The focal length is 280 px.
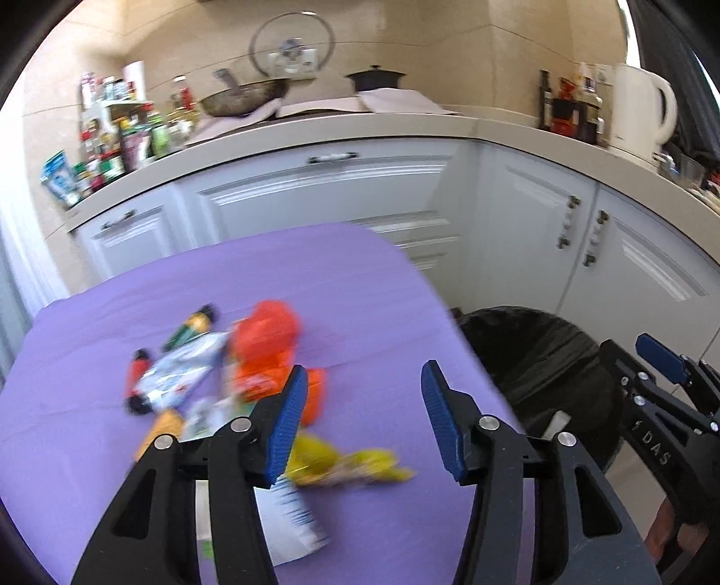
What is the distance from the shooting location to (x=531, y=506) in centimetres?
10.6

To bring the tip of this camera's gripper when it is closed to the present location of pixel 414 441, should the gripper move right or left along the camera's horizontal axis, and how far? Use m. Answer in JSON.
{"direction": "right", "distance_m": 0.032}

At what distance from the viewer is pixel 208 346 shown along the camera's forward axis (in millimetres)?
204

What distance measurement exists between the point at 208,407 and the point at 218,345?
63 mm

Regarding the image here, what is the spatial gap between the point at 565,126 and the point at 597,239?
0.606m

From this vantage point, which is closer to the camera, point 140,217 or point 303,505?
point 303,505

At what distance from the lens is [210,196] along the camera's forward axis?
0.564 metres

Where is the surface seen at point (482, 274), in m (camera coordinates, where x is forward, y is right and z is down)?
(0.817, 0.375, -0.089)

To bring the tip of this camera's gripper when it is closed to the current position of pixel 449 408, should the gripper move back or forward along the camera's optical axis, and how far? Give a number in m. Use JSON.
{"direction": "back", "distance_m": 0.046}

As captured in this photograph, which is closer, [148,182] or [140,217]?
[148,182]

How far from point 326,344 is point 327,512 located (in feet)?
0.451

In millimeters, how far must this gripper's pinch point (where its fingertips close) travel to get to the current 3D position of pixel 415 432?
69

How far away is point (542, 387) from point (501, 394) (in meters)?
0.060

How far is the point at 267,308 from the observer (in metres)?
0.177

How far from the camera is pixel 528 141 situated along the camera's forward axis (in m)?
0.449

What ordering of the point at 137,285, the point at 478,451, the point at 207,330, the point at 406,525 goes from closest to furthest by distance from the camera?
the point at 478,451
the point at 406,525
the point at 207,330
the point at 137,285

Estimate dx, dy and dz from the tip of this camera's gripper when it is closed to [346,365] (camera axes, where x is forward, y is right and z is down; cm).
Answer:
(8.1, -1.3, 1.5)

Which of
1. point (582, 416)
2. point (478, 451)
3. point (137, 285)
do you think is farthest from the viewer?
point (137, 285)

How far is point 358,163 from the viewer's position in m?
0.615

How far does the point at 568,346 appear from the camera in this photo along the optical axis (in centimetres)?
30.9

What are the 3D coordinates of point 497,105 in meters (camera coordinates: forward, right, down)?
(0.624, 0.416, -0.616)

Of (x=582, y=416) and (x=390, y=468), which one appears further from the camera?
(x=582, y=416)

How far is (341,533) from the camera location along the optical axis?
11.4cm

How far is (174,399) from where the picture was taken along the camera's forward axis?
0.170 metres

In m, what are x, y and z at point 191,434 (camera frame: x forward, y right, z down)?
(0.142, -0.114, 0.088)

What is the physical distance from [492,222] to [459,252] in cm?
18.0

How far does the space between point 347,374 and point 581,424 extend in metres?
0.335
